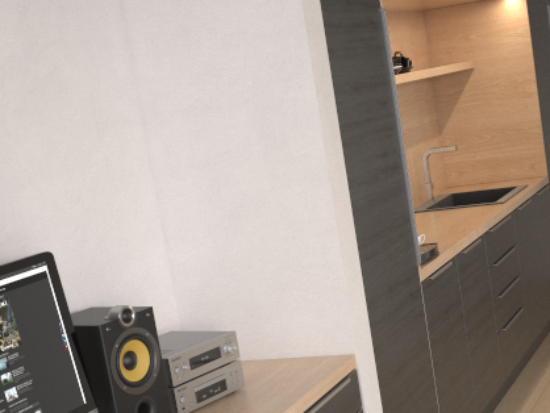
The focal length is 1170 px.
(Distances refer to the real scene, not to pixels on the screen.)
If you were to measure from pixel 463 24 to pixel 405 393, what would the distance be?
3232mm

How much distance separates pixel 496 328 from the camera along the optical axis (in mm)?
5220

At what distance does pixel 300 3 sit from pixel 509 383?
274 centimetres

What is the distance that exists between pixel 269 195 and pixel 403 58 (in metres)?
2.35

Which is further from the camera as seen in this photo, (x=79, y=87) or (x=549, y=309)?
(x=549, y=309)

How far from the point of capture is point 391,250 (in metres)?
4.00

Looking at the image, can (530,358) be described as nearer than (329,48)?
No

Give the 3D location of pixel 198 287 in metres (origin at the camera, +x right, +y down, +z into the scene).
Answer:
(-0.25, 0.26, 3.77)

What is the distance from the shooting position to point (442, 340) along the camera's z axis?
14.6 ft

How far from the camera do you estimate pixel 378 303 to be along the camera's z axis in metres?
3.83

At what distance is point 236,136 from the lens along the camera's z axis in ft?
11.9

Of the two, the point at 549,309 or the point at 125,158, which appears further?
the point at 549,309

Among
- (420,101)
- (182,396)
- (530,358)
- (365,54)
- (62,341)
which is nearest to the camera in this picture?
(62,341)

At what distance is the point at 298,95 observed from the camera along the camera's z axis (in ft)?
11.6

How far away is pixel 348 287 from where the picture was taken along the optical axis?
11.7ft

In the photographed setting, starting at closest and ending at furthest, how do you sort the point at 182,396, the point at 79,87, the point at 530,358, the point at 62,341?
the point at 62,341
the point at 182,396
the point at 79,87
the point at 530,358

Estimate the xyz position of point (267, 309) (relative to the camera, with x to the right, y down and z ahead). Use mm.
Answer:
(-23, 328, 3686)

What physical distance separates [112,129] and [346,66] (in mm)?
779

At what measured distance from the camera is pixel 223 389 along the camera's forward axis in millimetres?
3314

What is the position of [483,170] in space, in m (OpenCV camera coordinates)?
(1.21, -0.21, 6.76)

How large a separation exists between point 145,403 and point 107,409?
0.12m

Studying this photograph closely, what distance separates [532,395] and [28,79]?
3087 mm

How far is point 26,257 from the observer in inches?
114
